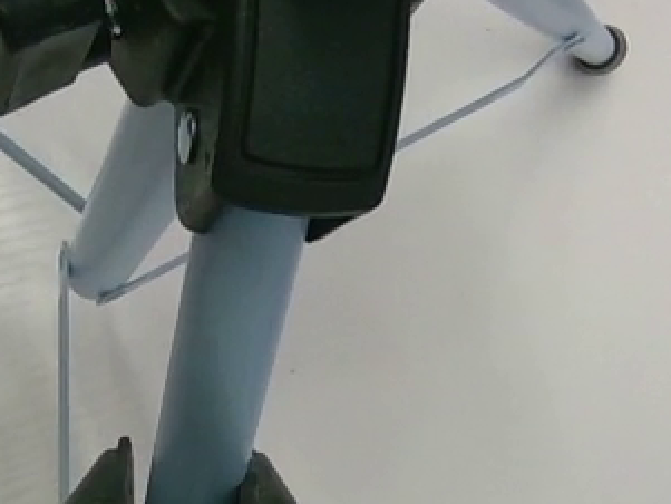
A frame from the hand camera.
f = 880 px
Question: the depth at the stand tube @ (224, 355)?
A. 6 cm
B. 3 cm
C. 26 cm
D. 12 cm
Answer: D. 12 cm

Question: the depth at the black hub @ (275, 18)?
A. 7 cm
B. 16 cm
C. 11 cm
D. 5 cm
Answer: C. 11 cm

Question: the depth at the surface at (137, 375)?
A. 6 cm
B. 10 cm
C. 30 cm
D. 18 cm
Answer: C. 30 cm

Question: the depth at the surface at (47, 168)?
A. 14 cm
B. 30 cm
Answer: B. 30 cm

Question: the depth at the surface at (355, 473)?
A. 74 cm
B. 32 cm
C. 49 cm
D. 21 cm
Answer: B. 32 cm

